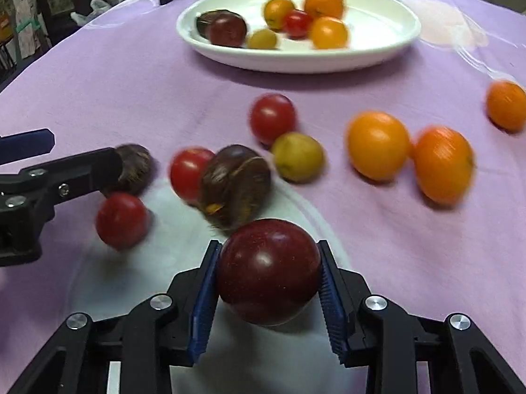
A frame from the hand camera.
Work out the camera-relative left/right, up/down and forward/back move that takes the dark red tomato at (123,219) to the spot where the orange fruit at (378,144) is. Measure in centimeters.
right: 13.3, up: 3.8 and forward: 0.9
Can you tell me if the white plate at (384,26) is right or left of the dark red tomato at (123,219) in this shot?
right
If the robot picked up the orange fruit at (378,144), would it need to carry it left or right to reach the dark brown round fruit at (269,263)?
left
For the orange fruit at (378,144) to reach the white plate at (384,26), which vertical direction in the image does it need to move?
up
